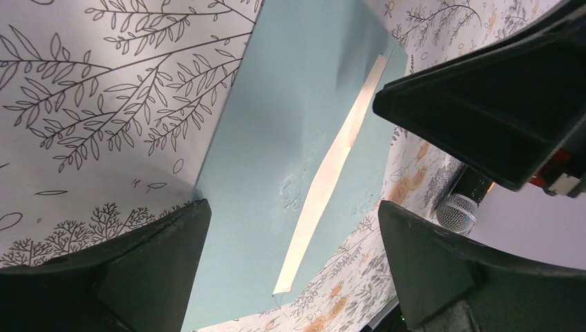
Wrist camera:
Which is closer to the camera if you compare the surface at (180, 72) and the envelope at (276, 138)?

The surface at (180, 72)

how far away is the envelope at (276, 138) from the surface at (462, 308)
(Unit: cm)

About 11.9 cm

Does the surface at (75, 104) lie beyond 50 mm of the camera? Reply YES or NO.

YES

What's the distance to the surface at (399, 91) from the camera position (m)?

About 0.152 m

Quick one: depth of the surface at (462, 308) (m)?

About 0.074 m

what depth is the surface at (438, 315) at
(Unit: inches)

About 3.4 in

